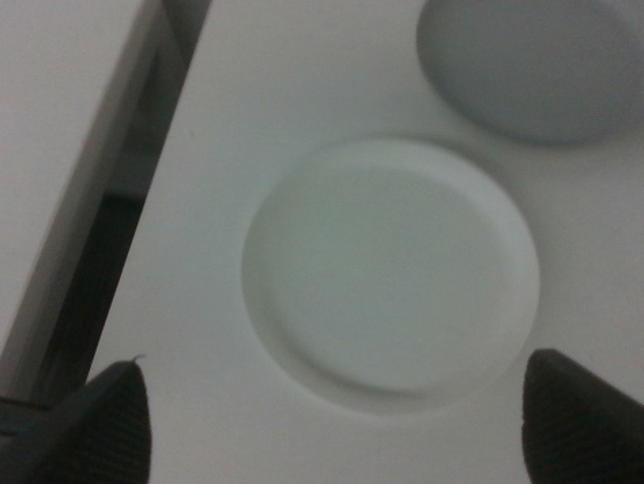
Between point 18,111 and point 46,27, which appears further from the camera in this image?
point 46,27

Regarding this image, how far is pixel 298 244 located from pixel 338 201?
4.2 cm

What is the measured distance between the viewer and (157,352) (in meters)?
0.383

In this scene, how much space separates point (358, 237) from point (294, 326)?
0.240 ft

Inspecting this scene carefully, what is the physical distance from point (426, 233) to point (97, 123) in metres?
0.252

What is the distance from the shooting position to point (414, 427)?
362mm

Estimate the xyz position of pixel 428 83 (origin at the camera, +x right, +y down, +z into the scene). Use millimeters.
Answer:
(78, -116, 454)

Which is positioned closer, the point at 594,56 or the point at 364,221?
the point at 364,221

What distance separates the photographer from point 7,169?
1.428 ft

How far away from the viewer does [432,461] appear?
354 millimetres

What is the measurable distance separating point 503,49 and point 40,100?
346 millimetres

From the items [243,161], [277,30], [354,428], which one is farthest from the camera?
[277,30]

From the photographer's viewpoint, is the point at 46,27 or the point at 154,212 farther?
the point at 46,27

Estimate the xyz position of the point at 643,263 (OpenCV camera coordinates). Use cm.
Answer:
(20.5, 1.4, 39.5)

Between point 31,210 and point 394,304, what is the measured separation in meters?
0.252

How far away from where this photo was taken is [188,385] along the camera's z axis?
0.375m

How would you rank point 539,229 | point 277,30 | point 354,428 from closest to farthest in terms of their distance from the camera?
point 354,428 < point 539,229 < point 277,30

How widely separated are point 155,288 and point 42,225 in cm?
9.2

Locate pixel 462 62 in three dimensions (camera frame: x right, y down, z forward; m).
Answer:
(0.104, -0.134, 0.460)

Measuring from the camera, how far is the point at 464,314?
1.249ft

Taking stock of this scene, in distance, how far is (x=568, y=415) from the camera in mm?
99

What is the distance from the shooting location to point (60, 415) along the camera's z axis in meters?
0.093

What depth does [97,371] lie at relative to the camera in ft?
1.246
